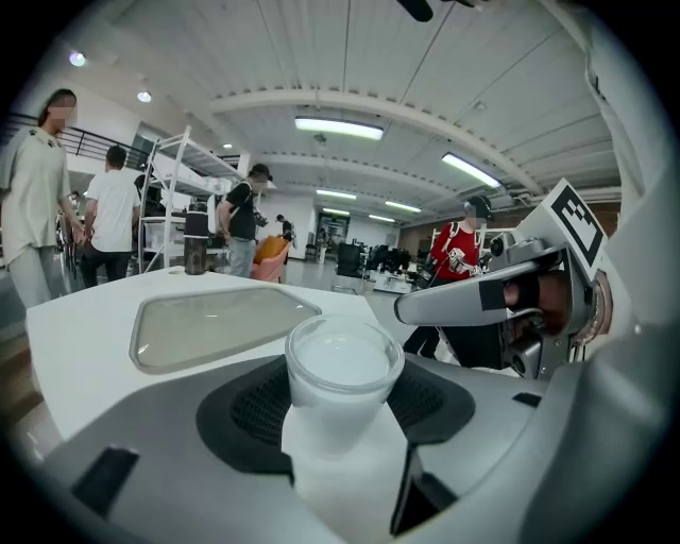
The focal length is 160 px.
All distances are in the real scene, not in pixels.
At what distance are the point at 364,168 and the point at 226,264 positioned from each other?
376.7 centimetres

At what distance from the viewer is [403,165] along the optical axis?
9.790 ft

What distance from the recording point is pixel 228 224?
1.408m

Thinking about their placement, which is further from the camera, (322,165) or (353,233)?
(353,233)

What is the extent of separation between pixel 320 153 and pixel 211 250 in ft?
9.639

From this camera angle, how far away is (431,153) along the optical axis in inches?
90.18

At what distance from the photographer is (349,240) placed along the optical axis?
5.154m

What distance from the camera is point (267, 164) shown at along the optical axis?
3479 millimetres

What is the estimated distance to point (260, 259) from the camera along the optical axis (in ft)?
7.651

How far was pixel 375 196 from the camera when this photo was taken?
4674 mm

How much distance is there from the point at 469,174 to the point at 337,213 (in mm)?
3659

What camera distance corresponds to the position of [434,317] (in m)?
0.098

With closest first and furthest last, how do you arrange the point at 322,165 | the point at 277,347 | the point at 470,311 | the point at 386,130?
1. the point at 470,311
2. the point at 277,347
3. the point at 386,130
4. the point at 322,165

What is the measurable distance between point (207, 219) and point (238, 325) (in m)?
0.467

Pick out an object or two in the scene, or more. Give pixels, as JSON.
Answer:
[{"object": "upright cup", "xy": [343, 361]}]

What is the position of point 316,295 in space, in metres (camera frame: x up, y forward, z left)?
(-0.072, 0.518, 0.075)

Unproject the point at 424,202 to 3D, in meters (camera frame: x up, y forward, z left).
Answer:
(2.297, 4.574, -2.737)

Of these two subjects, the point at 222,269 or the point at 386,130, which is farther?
the point at 222,269
